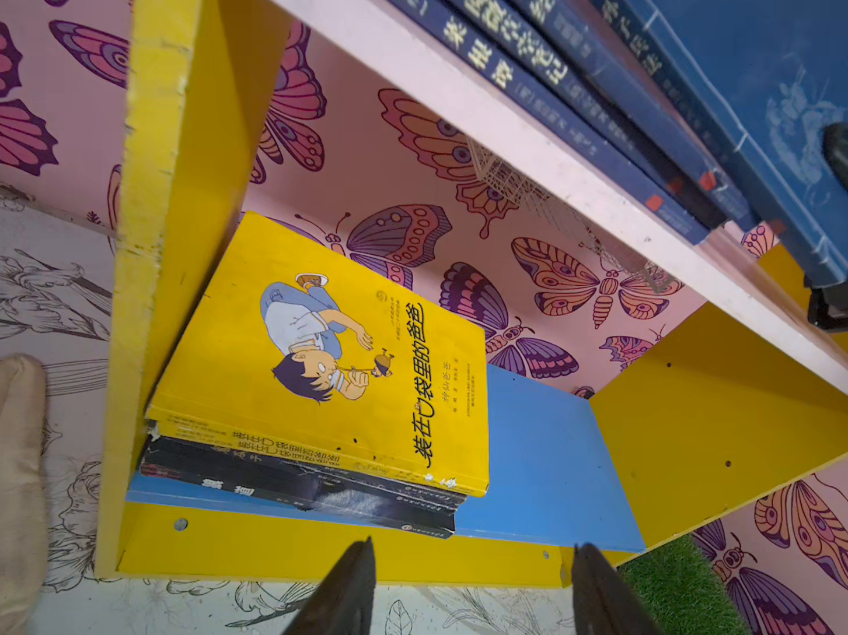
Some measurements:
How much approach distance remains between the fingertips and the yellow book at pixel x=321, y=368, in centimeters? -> 15.9
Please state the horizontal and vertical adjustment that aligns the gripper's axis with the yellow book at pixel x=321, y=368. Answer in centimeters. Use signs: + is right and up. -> -9.4, -4.0
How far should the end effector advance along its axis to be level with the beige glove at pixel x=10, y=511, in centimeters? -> 14.4
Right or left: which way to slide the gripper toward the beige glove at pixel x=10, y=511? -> left
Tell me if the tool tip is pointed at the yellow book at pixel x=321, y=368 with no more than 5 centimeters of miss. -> no
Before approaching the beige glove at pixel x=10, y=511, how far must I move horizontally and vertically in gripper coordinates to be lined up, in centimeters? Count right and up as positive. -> -33.0, -14.2
